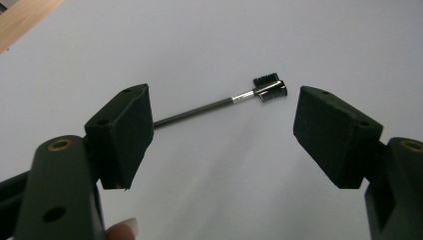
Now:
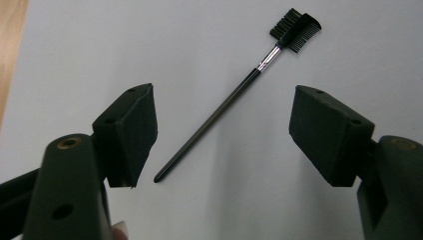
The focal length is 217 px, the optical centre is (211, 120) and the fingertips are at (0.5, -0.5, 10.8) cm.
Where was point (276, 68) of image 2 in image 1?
[246, 105]
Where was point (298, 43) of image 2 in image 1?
[267, 97]
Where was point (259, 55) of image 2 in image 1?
[240, 90]
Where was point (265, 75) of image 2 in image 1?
[235, 105]
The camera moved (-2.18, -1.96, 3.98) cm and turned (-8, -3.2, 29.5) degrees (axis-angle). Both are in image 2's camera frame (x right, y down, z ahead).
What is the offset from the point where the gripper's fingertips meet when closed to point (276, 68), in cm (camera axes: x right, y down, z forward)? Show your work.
Match in image 1: (246, 105)
Lens distortion: small
Corrected for the turn = (246, 105) rotated by (8, 3.2, -29.5) degrees = (239, 56)
Shift in x = 239 - 276 = -37 px
Pixels from centre = 239 - 211 = 28 px
Depth = (focal length * move right - pixels from centre * move ahead) / shift = (217 * (-2.18) - 28 * 3.98) / (-37) = (-473.06 - 111.44) / (-37) = -584.5 / (-37) = 15.8 cm
Right of the camera = (x - centre x) * depth / focal length = (276 - 211) * 15.8 / 217 = 4.7 cm
Down from the camera = (y - centre y) * depth / focal length = (68 - 120) * 15.8 / 217 = -3.8 cm
Offset = (right, down, depth) - fingertips = (4.7, -3.8, 15.8) - (0.5, -0.5, 10.8) = (4.2, -3.3, 5.0) cm
Between the fingers? no
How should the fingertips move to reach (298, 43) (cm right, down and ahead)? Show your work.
Match in image 1: (267, 97)
Lens distortion: small
Corrected for the turn = (267, 97) rotated by (8, 3.2, -29.5) degrees = (254, 37)
Shift in x = 254 - 298 = -44 px
Pixels from centre = 254 - 211 = 43 px
Depth = (focal length * move right - pixels from centre * move ahead) / shift = (217 * (-2.18) - 43 * 3.98) / (-44) = (-473.06 - 171.14) / (-44) = -644.2 / (-44) = 14.6 cm
Right of the camera = (x - centre x) * depth / focal length = (298 - 211) * 14.6 / 217 = 5.9 cm
Down from the camera = (y - centre y) * depth / focal length = (43 - 120) * 14.6 / 217 = -5.2 cm
Offset = (right, down, depth) - fingertips = (5.9, -5.2, 14.6) - (0.5, -0.5, 10.8) = (5.4, -4.7, 3.8) cm
Between the fingers? no
